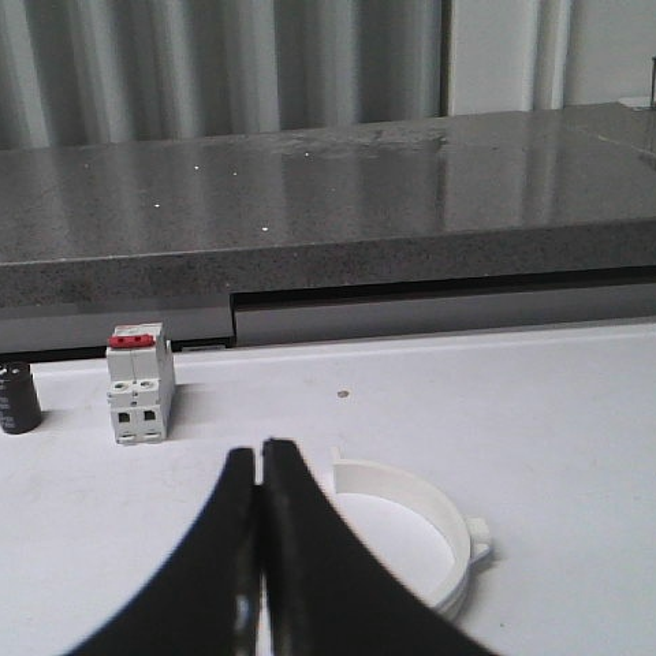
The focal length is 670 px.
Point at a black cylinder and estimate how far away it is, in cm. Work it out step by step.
Position in the image: (11, 386)
Endpoints: (6, 364), (23, 432)
Size in the image = √((23 − 6)² + (432 − 364)²) = 70 px
Real size ≈ 5.2 cm
Distance from the camera = focal length × real size ÷ size in the image = 670 × 5.2 ÷ 70 = 49.8 cm
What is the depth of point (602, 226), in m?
0.54
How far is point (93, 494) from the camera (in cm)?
42.8
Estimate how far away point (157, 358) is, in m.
0.47
